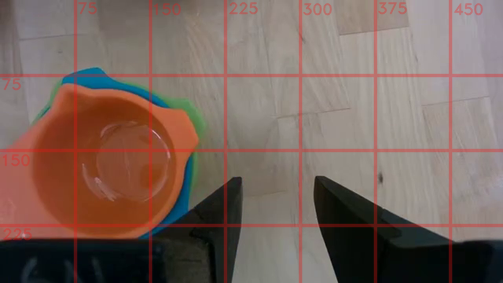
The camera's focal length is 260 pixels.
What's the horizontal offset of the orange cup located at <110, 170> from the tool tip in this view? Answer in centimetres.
Left by 8.5 centimeters.
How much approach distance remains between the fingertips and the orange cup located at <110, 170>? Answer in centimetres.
2.2 centimeters.
